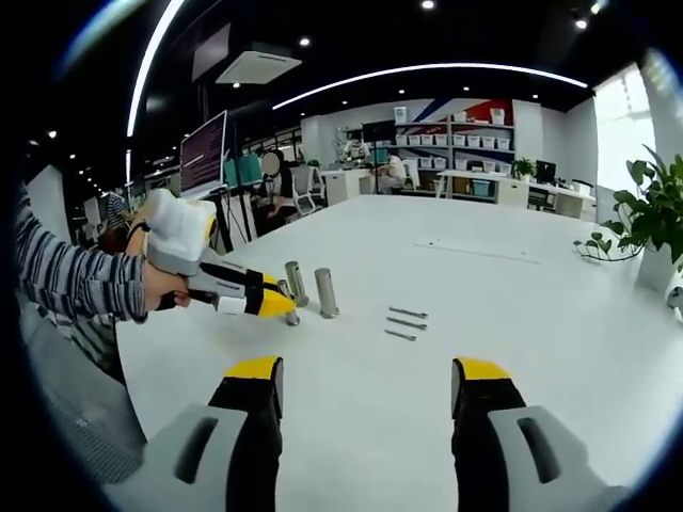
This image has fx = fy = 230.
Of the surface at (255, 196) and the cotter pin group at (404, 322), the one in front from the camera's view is the cotter pin group at (404, 322).
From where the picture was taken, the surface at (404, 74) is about 3.6 m away.
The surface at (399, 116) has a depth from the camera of 4.6 m.
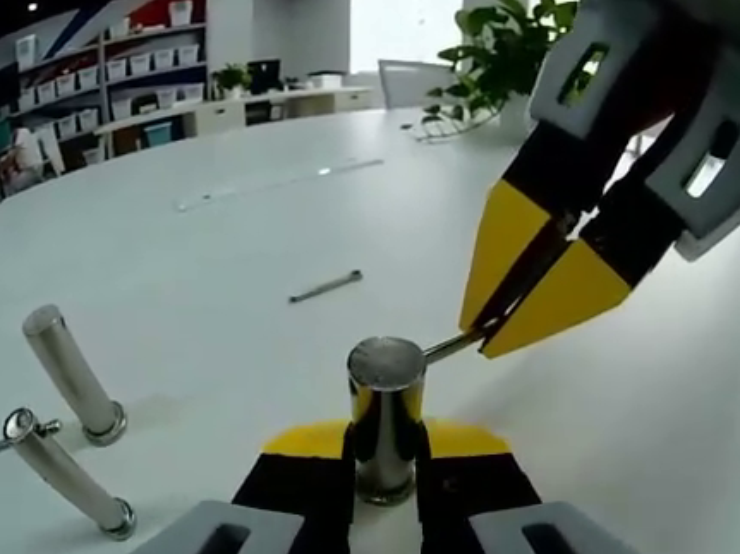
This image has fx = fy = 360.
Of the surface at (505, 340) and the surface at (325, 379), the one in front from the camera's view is the surface at (505, 340).
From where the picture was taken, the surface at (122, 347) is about 0.2 m away.
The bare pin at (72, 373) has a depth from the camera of 0.1 m.
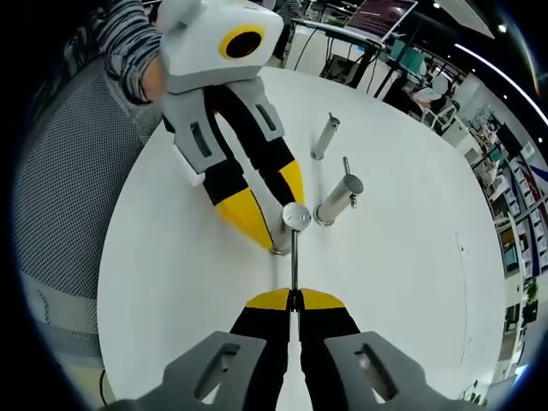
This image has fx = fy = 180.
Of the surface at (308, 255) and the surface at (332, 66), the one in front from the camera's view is the surface at (308, 255).
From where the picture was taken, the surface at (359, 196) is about 0.2 m away.
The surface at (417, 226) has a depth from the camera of 0.2 m.
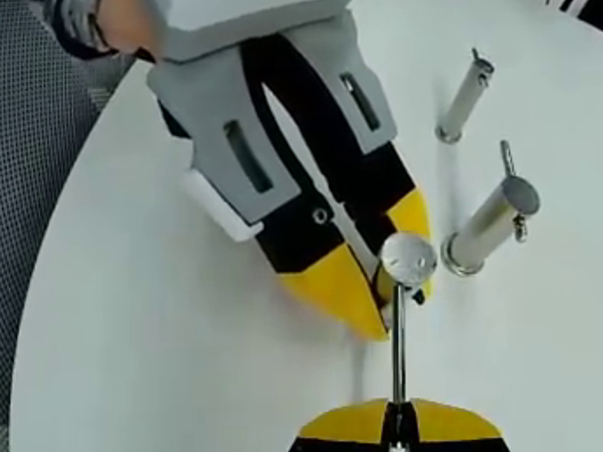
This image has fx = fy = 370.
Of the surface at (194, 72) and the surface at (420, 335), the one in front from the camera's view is the surface at (194, 72).
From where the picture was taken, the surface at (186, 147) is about 0.2 m away.
